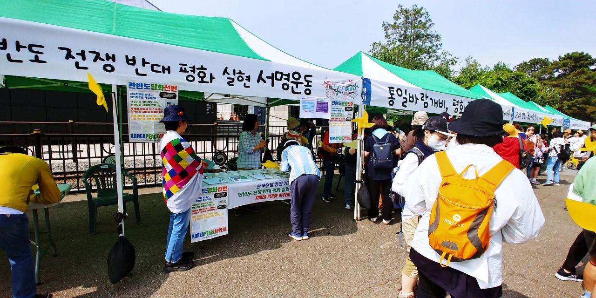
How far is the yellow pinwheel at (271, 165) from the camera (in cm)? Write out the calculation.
Endpoints: (261, 163), (279, 166)
Physical size ~ 29.3 cm
Apparent size = sqrt((279 - 261)**2 + (166 - 163)**2) = 18 px
Focal length ~ 270 px
Depth = focal length * physical size / apparent size = 270 * 29.3 / 18 = 439.5 cm
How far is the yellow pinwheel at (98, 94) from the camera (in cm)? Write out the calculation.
Endpoints: (87, 72), (107, 111)
Physical size ~ 40.4 cm
Apparent size = sqrt((107 - 87)**2 + (111 - 72)**2) = 44 px
Depth = focal length * physical size / apparent size = 270 * 40.4 / 44 = 247.9 cm
